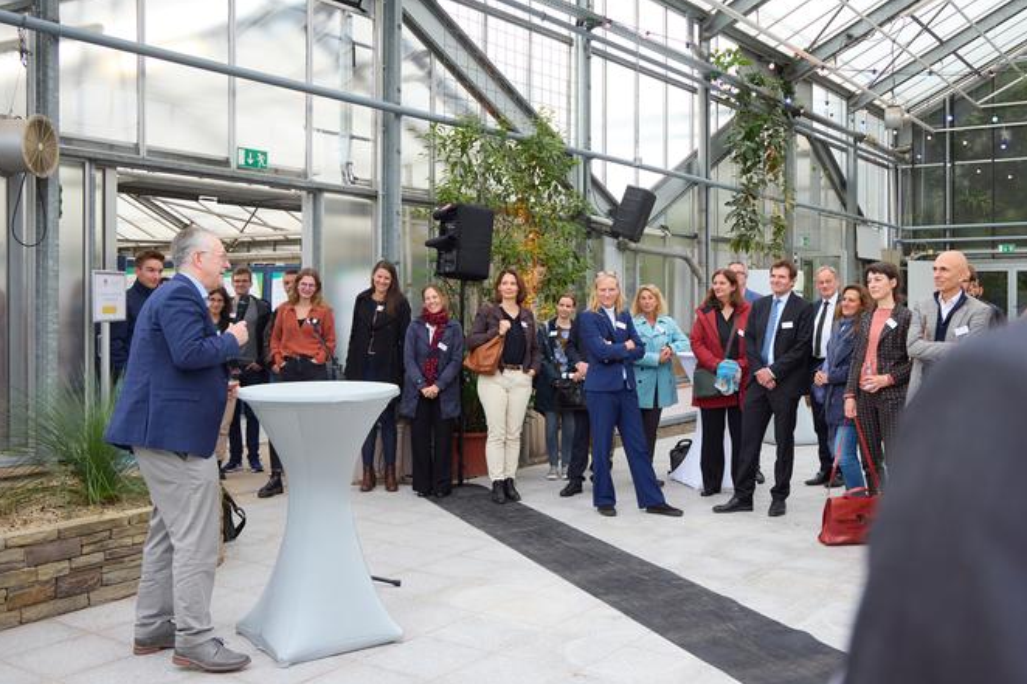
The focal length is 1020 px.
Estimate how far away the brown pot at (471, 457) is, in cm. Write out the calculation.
Endpoints: (469, 432), (471, 480)
True span ≈ 36.9 cm
Apparent span = sqrt((471 - 469)^2 + (480 - 432)^2) = 48 px
Depth = focal length * true span / apparent span = 1020 * 36.9 / 48 = 784.1 cm
